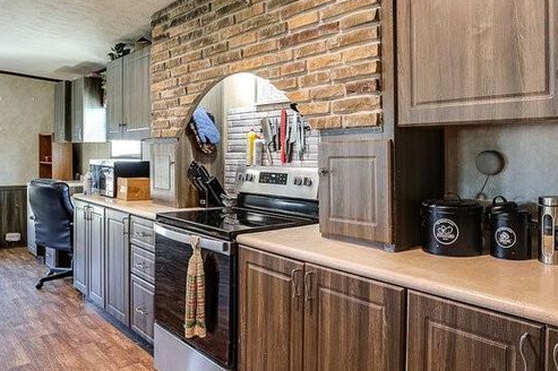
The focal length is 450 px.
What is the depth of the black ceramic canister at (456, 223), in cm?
169.7
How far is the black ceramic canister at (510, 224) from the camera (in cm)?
164.3
